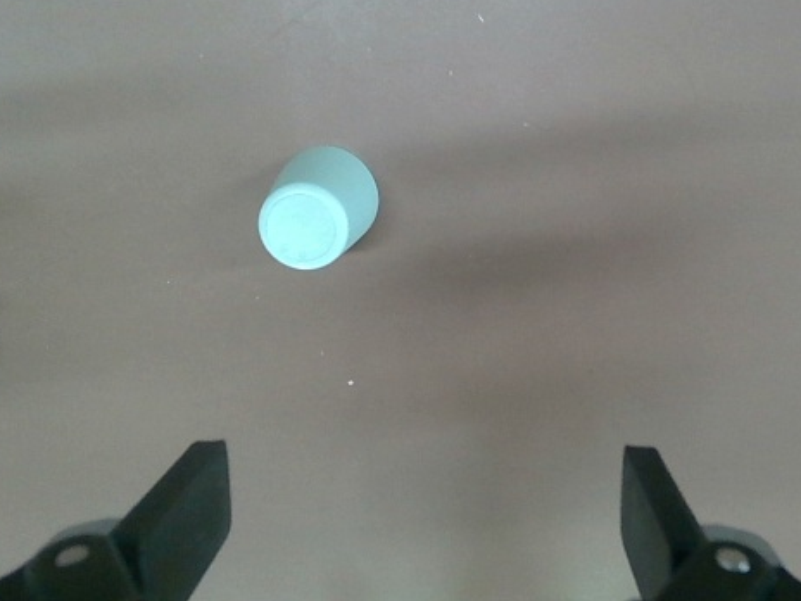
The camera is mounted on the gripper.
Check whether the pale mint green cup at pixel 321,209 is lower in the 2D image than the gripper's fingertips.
No.
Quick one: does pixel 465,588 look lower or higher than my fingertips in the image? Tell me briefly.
Pixel 465,588 is lower in the image.
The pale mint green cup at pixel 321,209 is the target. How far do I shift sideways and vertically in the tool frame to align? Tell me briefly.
Move 0.081 m left and 0.036 m up.
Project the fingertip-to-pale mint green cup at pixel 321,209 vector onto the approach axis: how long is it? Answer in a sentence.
The forward distance from the fingertips along the approach axis to the pale mint green cup at pixel 321,209 is 0.253 m.
